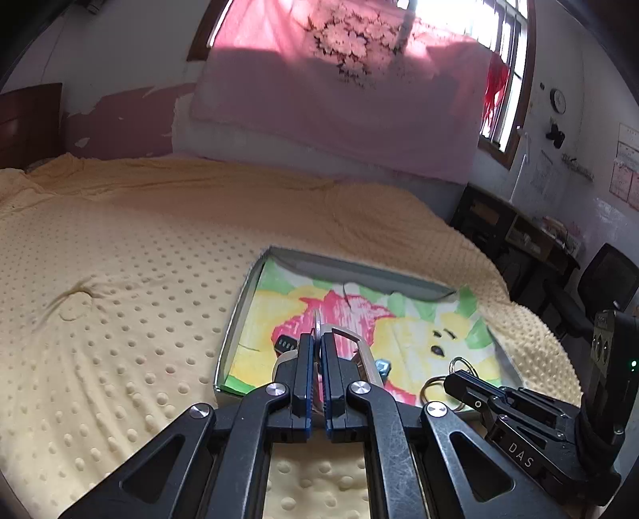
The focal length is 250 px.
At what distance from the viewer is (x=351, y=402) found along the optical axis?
2.96 inches

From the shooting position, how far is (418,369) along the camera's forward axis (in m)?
0.247

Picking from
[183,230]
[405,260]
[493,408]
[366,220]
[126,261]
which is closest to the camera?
[493,408]

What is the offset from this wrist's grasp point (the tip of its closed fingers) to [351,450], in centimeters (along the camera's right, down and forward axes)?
(2.7, 9.7, 2.3)

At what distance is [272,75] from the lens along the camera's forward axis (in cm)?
72.1

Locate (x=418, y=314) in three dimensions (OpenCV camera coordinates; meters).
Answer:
(0.154, 0.054, 0.344)

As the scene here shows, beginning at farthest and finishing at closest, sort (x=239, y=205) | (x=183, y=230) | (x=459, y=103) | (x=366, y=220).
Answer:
(x=459, y=103) → (x=366, y=220) → (x=239, y=205) → (x=183, y=230)

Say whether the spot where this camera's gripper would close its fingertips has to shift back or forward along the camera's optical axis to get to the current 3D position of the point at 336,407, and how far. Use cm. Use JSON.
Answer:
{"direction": "back", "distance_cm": 5.8}

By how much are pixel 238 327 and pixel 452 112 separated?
1.234 meters

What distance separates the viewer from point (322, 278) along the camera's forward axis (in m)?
0.365

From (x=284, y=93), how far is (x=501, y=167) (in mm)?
1204

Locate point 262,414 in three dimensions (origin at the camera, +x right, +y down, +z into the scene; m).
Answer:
(-0.016, 0.041, 0.064)

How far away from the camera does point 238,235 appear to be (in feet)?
1.289

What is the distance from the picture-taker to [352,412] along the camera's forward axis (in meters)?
0.072

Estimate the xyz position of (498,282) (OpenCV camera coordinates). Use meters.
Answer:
(0.504, 0.011, 0.543)

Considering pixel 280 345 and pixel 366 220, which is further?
pixel 366 220

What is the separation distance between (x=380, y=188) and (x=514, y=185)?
0.989 meters

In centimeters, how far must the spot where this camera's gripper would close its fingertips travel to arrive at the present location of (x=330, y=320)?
15.7

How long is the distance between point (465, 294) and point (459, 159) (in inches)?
36.49

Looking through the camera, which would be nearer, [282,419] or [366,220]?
[282,419]

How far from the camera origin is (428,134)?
87.9 centimetres

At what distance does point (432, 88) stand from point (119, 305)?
1.277m

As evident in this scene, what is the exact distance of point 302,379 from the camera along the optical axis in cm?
8.3

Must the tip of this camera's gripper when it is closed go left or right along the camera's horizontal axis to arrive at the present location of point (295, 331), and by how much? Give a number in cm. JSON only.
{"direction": "left", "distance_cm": 2.1}

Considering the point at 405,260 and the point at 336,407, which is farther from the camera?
the point at 405,260

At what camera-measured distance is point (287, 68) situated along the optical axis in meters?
0.710

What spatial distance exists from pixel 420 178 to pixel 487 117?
645mm
